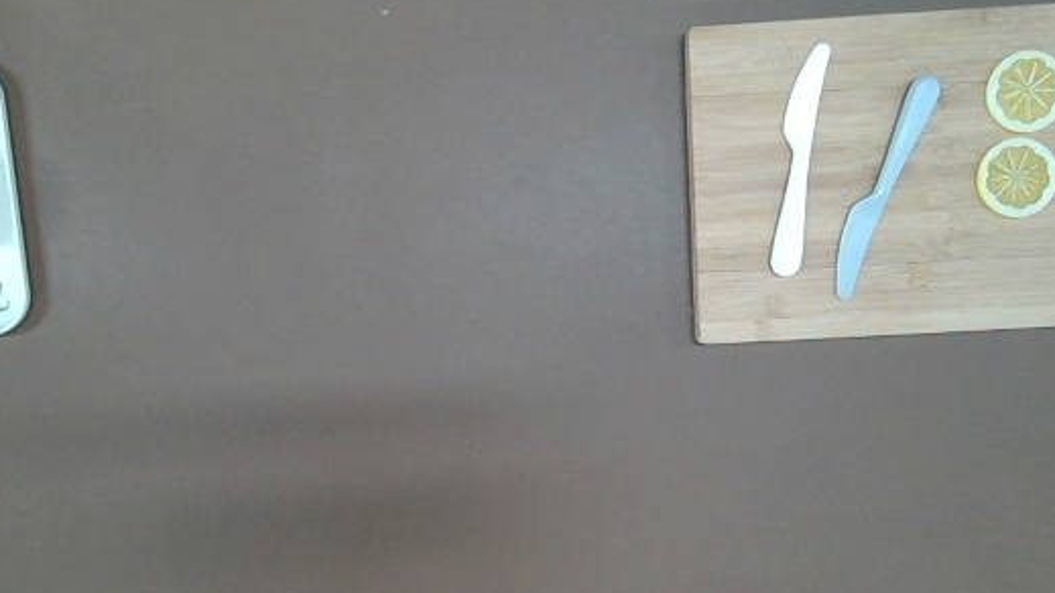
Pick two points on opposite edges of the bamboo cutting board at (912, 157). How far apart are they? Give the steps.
True span ≈ 23.6 cm
Edge pixels: (906, 14), (921, 331)
Apparent span = √((921 - 906)² + (331 - 14)²) = 317 px
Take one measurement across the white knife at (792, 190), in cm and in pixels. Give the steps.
True span ≈ 16.7 cm
Edge pixels: (781, 275), (811, 52)
Apparent span = √((811 - 781)² + (275 - 52)²) = 225 px
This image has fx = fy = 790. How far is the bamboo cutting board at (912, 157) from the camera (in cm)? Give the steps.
Depth = focal length × true span / apparent span = 790 × 23.6 / 317 = 58.8 cm
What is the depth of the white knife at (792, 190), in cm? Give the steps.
Depth = focal length × true span / apparent span = 790 × 16.7 / 225 = 58.6 cm
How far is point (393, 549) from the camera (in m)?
0.640
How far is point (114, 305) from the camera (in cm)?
63.3
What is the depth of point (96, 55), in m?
0.616
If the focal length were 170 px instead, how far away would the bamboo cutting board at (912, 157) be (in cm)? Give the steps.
Depth = focal length × true span / apparent span = 170 × 23.6 / 317 = 12.7 cm
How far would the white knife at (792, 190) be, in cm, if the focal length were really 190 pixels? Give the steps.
Depth = focal length × true span / apparent span = 190 × 16.7 / 225 = 14.1 cm
